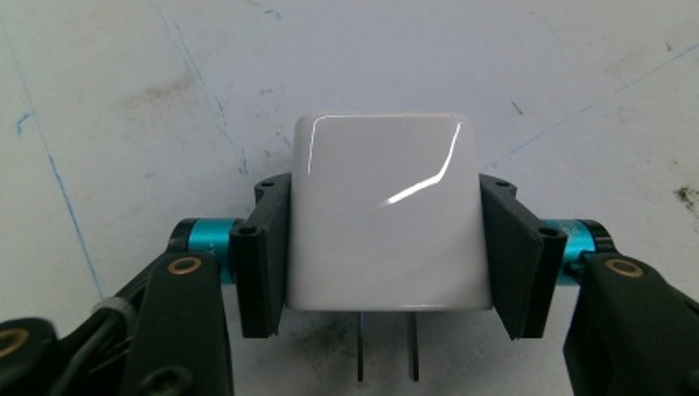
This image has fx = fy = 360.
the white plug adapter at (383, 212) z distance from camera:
0.08 m
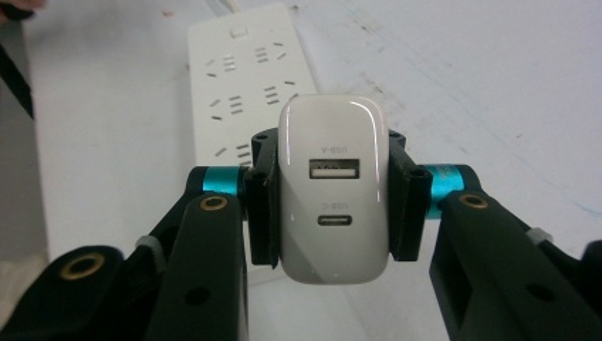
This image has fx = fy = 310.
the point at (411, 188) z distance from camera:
0.08 m
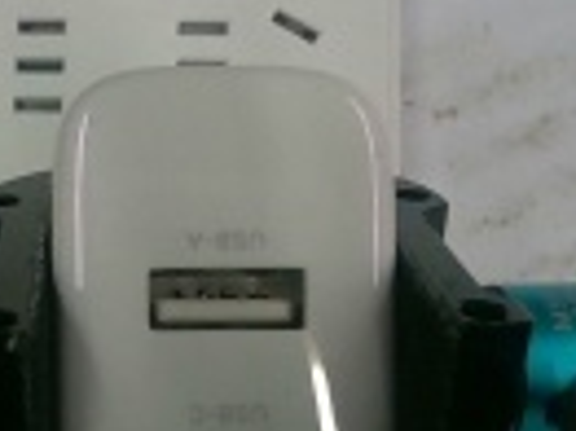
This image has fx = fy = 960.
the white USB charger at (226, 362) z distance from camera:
0.09 m
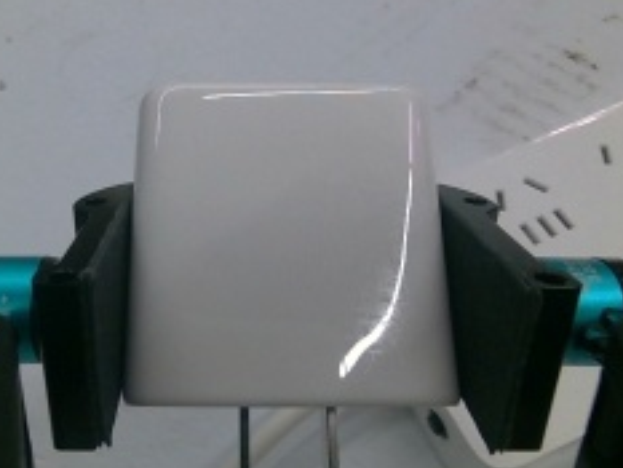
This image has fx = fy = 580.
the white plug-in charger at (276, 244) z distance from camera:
0.08 m
